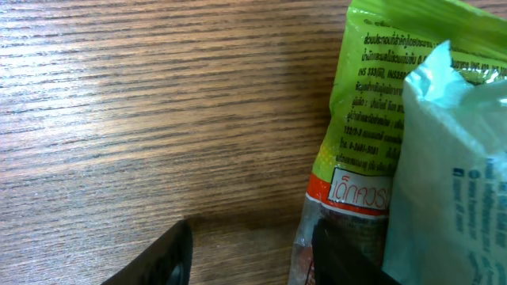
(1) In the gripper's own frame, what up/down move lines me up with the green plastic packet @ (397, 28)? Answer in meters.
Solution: 0.07 m up.
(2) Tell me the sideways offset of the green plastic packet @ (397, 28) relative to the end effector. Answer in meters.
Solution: 0.05 m to the right.
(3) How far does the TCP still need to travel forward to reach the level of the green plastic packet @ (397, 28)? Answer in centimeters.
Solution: About 2 cm.
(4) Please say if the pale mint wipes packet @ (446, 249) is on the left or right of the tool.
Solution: Right.
